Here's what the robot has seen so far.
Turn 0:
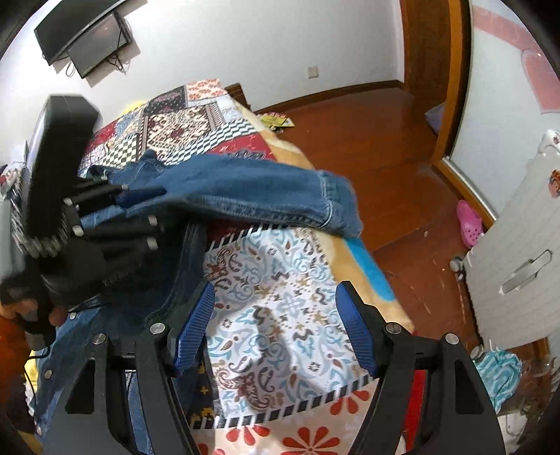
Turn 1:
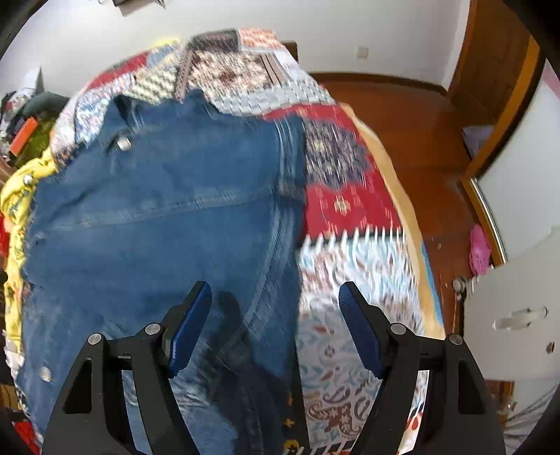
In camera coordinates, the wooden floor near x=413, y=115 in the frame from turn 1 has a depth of 1.04 m.
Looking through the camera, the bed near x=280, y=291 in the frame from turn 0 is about 0.17 m away.
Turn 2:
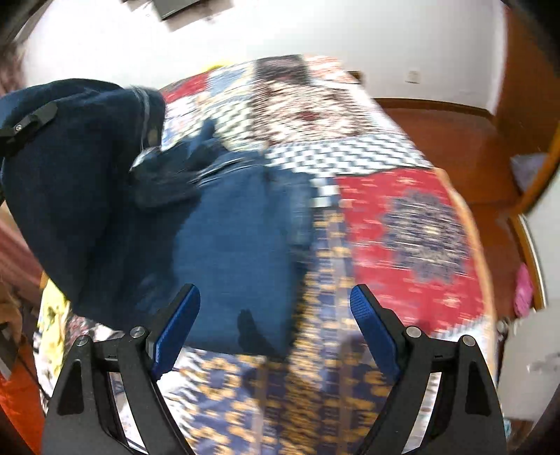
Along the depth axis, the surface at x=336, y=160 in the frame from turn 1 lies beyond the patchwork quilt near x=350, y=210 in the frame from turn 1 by 0.03 m.
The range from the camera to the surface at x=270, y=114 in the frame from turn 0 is 1.42 m.
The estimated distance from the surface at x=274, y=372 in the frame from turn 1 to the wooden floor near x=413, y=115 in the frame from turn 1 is 1.55 m.
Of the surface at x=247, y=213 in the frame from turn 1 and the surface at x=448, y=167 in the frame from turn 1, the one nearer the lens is the surface at x=247, y=213 in the frame from turn 1.
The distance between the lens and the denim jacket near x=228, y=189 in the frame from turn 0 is 0.21 m.
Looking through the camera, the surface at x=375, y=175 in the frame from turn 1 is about 0.20 m away.
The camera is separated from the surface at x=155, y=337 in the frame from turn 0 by 0.06 m.
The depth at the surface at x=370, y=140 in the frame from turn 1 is 0.24 m.
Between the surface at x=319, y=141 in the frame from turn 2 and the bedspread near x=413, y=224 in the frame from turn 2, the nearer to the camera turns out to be the bedspread near x=413, y=224 in the frame from turn 2.
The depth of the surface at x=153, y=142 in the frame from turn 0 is 0.45 m.
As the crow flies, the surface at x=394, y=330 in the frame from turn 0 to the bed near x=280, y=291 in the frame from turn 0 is 0.11 m.
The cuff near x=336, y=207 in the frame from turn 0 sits 0.22 m from the camera.
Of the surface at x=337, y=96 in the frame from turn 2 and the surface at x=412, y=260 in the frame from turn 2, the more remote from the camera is the surface at x=337, y=96 in the frame from turn 2.
